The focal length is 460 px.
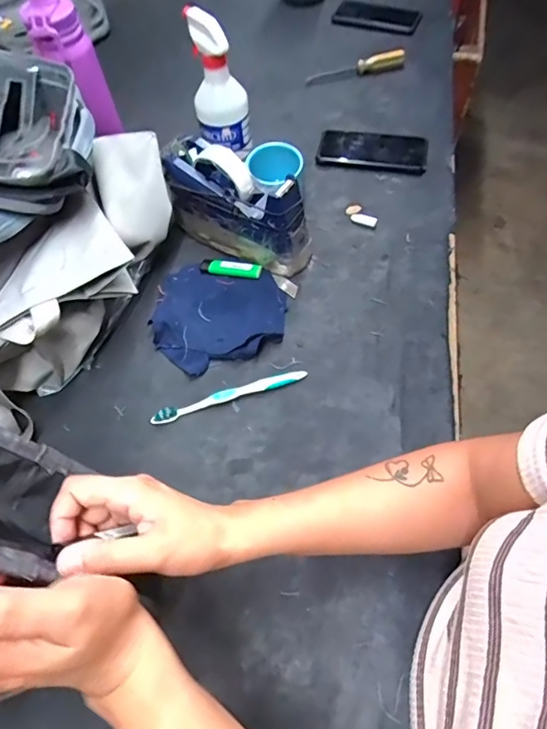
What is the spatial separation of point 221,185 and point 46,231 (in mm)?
211

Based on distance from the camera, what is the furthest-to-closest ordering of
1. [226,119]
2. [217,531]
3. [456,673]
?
[226,119], [217,531], [456,673]

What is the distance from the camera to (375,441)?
0.488m

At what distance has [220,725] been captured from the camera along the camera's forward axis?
0.254m

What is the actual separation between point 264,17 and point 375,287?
2.587ft

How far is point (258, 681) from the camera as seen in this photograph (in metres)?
0.392

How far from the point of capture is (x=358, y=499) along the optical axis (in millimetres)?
340

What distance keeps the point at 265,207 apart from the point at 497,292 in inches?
51.58

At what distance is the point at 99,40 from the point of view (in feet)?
3.104

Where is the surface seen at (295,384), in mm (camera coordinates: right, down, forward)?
(25, 23, 530)

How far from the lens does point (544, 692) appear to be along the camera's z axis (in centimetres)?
20.2

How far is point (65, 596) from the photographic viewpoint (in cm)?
21.4

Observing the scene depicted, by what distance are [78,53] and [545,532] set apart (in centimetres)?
74.9

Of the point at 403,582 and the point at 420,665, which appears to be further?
the point at 403,582

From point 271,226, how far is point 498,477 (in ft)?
1.239

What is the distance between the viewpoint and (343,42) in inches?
38.94

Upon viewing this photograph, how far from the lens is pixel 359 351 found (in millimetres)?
551

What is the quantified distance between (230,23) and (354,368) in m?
0.937

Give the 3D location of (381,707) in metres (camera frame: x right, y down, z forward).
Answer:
(0.088, 0.279, 0.377)

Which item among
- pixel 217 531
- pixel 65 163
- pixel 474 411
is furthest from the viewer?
pixel 474 411

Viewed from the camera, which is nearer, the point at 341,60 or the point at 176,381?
the point at 176,381

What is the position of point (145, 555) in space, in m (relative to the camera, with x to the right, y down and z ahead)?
(-0.077, 0.115, 0.278)
